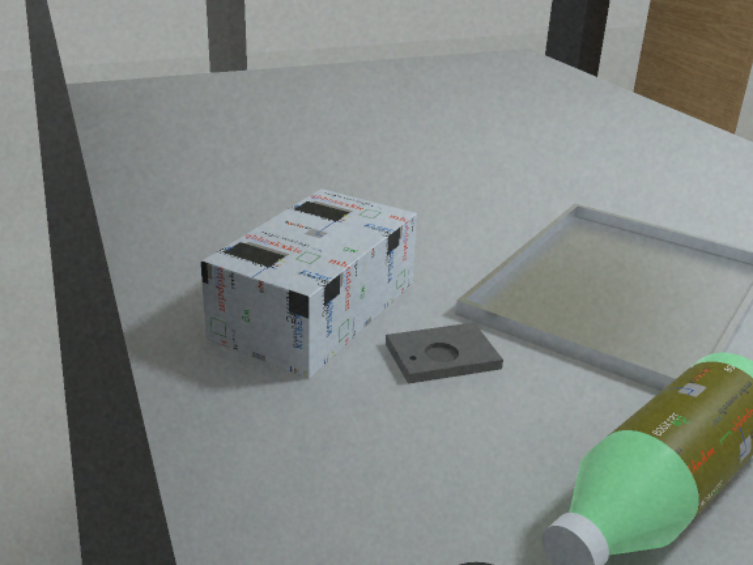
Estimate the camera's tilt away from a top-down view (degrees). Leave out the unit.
61
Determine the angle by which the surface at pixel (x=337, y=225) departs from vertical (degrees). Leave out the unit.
90
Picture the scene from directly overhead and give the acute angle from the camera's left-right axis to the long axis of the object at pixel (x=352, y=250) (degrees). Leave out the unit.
61
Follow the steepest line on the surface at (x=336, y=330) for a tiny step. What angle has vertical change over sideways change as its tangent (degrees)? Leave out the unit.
90
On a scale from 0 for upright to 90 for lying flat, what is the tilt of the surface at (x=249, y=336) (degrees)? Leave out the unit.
0
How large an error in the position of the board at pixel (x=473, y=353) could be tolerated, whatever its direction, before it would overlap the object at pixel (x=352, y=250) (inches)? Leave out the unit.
1.0
